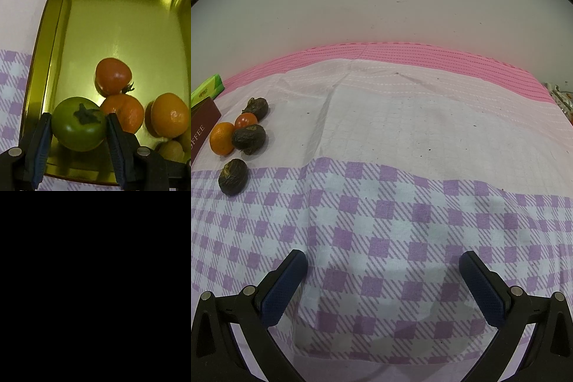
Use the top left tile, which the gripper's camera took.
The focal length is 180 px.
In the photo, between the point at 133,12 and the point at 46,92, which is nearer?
the point at 46,92

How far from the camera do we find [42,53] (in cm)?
14.4

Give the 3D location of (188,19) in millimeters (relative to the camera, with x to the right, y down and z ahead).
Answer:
(123, -93, 193)

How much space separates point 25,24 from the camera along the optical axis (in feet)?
0.61

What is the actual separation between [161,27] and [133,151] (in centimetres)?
16.0

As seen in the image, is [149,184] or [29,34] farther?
[29,34]

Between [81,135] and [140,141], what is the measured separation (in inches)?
3.24

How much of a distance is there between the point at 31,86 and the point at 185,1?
8.82 inches

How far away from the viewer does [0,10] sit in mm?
193

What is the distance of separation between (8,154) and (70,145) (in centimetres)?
4.0

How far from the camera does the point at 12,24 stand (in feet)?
0.61

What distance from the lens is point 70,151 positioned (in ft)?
0.52

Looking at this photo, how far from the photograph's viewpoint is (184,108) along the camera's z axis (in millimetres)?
141

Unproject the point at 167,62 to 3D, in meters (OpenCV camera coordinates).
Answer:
(0.079, -0.034, 0.180)

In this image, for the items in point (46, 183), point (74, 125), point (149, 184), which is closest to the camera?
point (149, 184)

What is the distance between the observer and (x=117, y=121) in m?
0.11

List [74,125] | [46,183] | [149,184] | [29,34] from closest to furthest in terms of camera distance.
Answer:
[149,184]
[74,125]
[46,183]
[29,34]

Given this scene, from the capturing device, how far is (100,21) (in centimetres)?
18.8

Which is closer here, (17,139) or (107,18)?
(17,139)

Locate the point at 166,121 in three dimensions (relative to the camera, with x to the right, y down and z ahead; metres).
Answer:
(0.059, 0.023, 0.139)

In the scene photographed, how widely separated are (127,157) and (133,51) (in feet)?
0.42

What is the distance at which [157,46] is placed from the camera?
0.603 ft

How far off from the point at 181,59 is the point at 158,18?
5.7cm
